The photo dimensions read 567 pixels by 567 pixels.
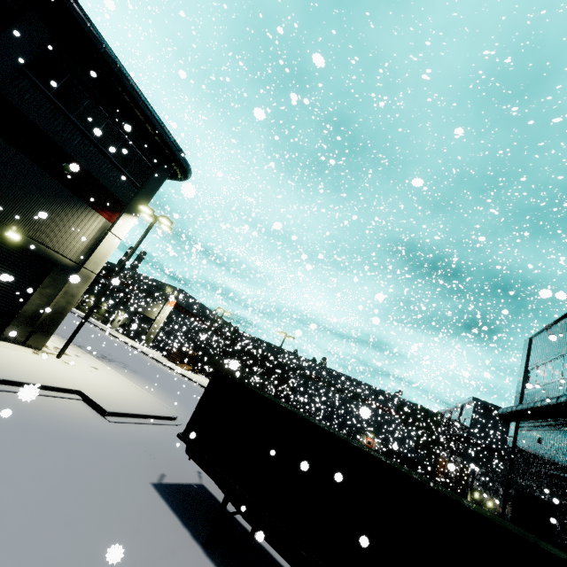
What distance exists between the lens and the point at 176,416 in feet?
50.5

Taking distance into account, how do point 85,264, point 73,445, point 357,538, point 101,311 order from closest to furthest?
point 357,538
point 73,445
point 85,264
point 101,311

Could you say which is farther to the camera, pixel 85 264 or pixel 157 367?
pixel 157 367

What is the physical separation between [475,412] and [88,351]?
55.9 meters

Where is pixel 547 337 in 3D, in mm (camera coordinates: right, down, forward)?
(18158, 3754, 19531)

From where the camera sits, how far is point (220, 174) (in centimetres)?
705

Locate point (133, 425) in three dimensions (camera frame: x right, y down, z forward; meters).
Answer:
(-6.39, 6.05, 12.07)

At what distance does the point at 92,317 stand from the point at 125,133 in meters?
47.4

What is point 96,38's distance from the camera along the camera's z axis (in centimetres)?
1298

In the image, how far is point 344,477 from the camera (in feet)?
19.9

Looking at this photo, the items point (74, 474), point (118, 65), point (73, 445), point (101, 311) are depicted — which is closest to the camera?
point (74, 474)

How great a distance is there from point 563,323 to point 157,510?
23.8 m

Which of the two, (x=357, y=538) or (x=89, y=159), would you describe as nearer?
(x=357, y=538)

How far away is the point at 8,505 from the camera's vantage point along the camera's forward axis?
5344 mm

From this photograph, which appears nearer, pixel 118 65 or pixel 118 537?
pixel 118 537

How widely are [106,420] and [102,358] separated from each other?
1355 cm

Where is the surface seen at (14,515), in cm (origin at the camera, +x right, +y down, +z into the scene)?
(-493, 425, 520)

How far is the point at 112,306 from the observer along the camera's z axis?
172ft

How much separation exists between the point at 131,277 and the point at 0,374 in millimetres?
48536

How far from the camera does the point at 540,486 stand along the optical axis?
14711 mm

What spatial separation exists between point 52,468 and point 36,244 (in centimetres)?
1175

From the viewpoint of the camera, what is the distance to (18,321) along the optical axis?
47.0 ft

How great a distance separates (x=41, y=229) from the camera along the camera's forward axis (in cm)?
1415
